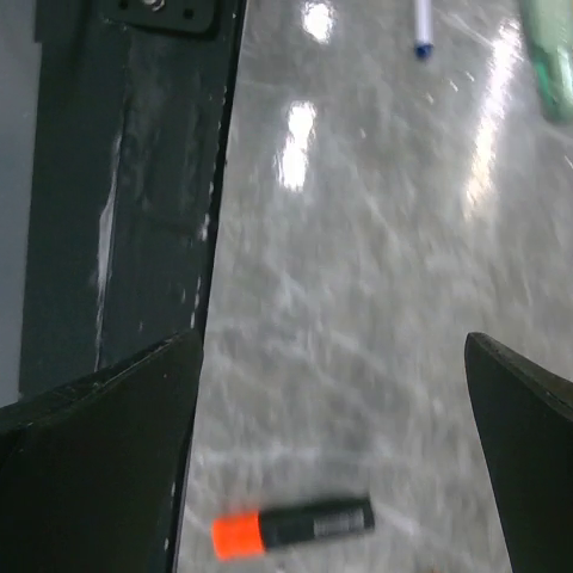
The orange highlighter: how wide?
Looks like 2.2 cm.
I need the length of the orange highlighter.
Around 10.6 cm, longest side.
